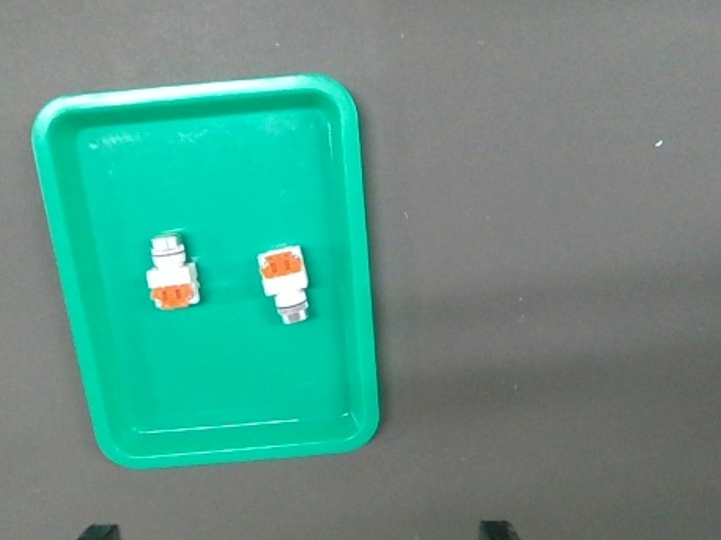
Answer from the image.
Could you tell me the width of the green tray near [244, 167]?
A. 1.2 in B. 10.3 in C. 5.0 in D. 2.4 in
B.
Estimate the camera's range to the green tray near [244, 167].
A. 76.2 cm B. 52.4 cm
B.
